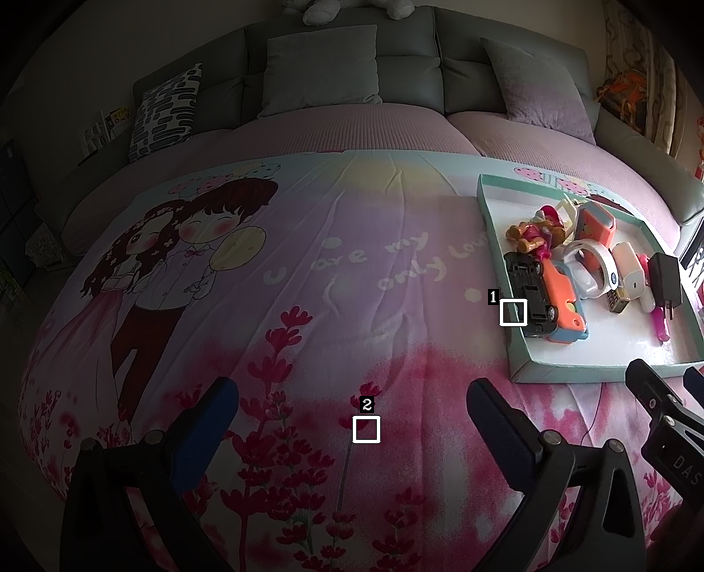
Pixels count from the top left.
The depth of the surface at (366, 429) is 14 cm.
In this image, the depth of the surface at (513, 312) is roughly 15 cm.
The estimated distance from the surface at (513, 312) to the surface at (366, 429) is 11 cm.
